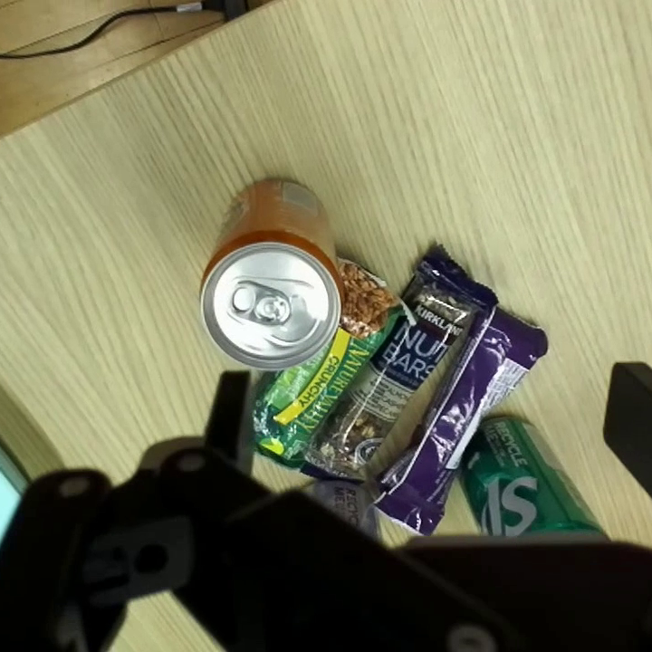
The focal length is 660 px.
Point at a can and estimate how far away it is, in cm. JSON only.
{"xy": [269, 292], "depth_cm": 25.2}
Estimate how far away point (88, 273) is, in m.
0.356
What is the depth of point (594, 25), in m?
0.308
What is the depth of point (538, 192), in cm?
34.0
